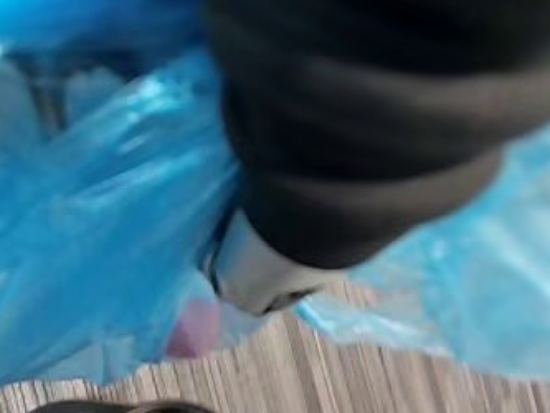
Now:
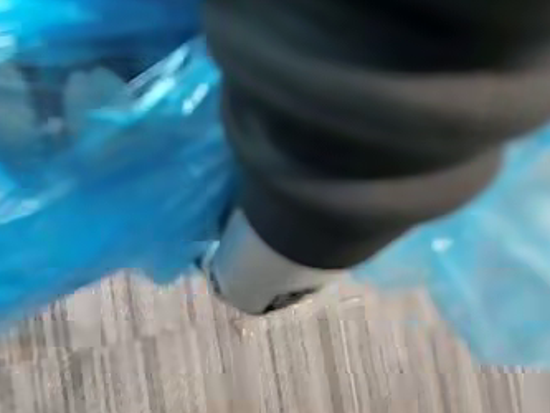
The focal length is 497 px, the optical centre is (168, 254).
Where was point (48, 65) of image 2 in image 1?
moved
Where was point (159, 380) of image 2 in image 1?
hidden
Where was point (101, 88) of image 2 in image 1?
moved
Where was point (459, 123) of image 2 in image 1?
on the gripper
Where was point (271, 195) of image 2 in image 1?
on the gripper
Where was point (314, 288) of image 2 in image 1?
on the gripper
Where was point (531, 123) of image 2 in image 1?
on the gripper
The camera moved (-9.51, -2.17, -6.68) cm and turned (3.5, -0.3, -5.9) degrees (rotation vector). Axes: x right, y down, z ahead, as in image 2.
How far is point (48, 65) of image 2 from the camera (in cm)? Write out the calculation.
In image 1: it moved, so can't triangulate
Estimated depth ≈ 7.9 cm
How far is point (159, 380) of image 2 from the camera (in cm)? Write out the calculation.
In image 1: hidden, so can't triangulate
Estimated depth ≈ 70.0 cm
